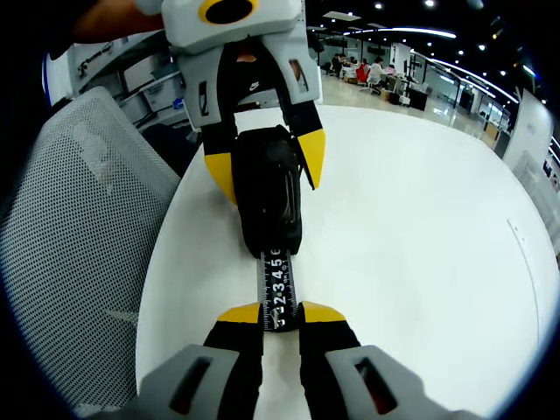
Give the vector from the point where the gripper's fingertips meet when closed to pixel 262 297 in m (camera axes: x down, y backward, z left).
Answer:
(0.000, -0.005, 0.020)

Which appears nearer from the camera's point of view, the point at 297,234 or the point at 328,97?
the point at 297,234

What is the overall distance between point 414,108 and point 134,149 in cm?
485.0

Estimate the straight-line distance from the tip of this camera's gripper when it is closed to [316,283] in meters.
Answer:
0.026

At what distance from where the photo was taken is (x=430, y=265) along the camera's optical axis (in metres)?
0.132

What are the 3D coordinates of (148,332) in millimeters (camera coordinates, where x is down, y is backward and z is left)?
(101, -104, 117)

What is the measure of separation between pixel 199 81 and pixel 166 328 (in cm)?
19.1

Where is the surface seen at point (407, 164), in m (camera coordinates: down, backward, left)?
(-0.083, -0.239, -0.198)

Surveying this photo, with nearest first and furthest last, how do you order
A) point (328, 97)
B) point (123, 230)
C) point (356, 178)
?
point (123, 230) < point (356, 178) < point (328, 97)

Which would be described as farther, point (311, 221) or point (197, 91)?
point (311, 221)

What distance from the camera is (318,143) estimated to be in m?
0.126

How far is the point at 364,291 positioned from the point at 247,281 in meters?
0.094

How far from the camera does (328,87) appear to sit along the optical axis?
3.387m

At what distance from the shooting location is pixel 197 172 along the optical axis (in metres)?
0.246

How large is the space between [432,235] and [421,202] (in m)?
0.051

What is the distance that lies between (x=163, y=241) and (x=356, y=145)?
12.08 inches

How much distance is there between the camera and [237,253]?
157 mm

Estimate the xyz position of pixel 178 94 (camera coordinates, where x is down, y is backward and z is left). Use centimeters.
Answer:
(-80.3, -88.4, 69.4)

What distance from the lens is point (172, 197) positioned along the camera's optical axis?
0.767 feet

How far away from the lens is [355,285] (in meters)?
0.131

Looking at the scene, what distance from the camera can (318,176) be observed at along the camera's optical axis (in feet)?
0.463

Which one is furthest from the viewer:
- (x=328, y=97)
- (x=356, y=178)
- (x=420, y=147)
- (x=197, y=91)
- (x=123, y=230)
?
(x=328, y=97)

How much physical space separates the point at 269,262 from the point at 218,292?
0.050 m

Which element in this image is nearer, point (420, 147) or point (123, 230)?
point (123, 230)

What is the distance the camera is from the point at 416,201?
0.186m

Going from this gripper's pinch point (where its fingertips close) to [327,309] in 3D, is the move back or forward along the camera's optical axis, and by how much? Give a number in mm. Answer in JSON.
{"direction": "back", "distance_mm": 35}

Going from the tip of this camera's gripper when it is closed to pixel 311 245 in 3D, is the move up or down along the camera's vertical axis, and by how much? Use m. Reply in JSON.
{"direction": "up", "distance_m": 0.036}
